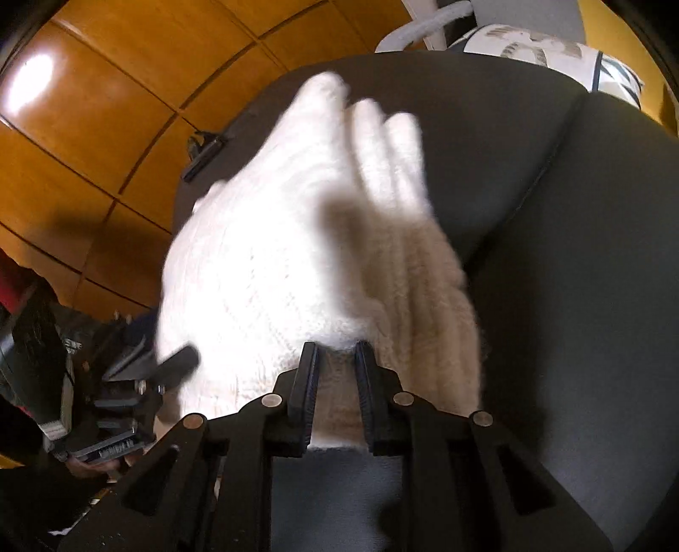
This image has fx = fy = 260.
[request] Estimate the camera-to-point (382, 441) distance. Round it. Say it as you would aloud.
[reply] six centimetres
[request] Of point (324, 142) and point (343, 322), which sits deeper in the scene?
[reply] point (324, 142)
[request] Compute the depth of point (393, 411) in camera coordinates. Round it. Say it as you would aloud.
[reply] seven centimetres
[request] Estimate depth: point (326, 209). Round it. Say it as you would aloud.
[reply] twelve centimetres
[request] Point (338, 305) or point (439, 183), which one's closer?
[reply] point (338, 305)
